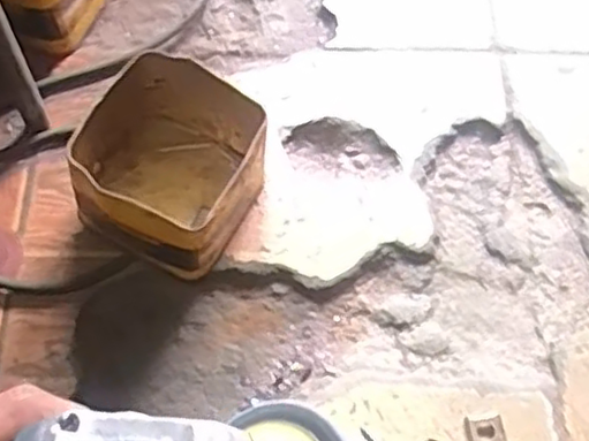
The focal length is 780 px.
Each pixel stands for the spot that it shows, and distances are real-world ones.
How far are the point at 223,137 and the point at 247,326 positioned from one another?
152 millimetres

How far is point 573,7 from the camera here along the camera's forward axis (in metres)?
0.740

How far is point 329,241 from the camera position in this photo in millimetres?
616

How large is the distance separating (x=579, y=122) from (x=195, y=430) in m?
0.519

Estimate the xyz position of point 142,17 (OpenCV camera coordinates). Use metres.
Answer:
(-0.144, -0.192, 0.728)

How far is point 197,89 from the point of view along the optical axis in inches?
23.61

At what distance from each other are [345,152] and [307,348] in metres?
0.175

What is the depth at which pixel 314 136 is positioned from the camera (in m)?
0.670

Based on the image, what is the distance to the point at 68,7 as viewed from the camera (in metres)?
0.653

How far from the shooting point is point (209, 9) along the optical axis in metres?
0.731

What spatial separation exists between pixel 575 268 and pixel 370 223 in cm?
16.6

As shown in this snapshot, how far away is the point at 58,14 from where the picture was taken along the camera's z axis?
64.5 centimetres

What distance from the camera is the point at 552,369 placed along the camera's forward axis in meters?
0.580

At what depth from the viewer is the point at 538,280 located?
61.9 centimetres

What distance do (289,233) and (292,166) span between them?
0.066 metres

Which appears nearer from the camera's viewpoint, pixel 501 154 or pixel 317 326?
pixel 317 326

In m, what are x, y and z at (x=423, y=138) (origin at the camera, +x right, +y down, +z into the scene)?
(0.110, -0.070, 0.660)

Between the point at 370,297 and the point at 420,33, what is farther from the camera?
the point at 420,33

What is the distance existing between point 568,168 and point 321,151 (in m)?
0.210

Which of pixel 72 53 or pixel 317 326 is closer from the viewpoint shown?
pixel 317 326

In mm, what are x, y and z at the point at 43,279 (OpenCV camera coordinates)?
(-193, 45, 599)
